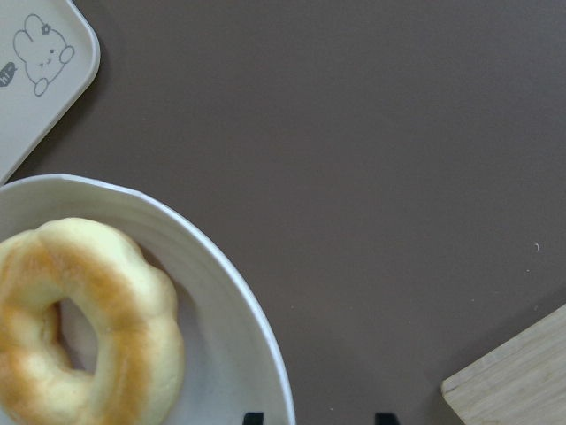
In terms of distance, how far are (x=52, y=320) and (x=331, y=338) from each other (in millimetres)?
203

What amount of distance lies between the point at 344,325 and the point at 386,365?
0.042 m

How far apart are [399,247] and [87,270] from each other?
0.212 m

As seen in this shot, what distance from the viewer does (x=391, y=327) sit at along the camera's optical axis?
30.4 cm

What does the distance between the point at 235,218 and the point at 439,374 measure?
0.633 ft

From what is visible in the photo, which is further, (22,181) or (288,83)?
(288,83)

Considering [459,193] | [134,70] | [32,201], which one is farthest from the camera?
[134,70]

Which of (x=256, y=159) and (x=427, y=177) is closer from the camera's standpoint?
(x=427, y=177)

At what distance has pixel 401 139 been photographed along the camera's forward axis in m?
0.288

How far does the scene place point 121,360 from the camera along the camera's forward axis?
0.154 meters

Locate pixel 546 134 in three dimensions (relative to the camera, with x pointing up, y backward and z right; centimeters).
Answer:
(4.9, -26.0, 16.8)

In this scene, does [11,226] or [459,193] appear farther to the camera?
[459,193]

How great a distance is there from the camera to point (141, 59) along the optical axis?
1.134ft

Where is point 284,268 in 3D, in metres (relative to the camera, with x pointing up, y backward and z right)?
(-0.046, -0.325, 0.000)

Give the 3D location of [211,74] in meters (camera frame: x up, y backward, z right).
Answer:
(0.109, -0.327, -0.058)

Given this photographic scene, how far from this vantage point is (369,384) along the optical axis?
315mm

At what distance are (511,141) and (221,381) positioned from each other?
0.231 metres

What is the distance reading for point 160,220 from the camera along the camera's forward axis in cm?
16.1

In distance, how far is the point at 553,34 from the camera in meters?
0.254

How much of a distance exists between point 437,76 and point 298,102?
98 millimetres

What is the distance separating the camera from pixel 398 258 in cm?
29.7

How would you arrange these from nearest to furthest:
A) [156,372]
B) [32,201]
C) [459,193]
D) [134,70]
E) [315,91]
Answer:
[156,372], [32,201], [459,193], [315,91], [134,70]

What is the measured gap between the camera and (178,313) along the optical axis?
17.6 cm
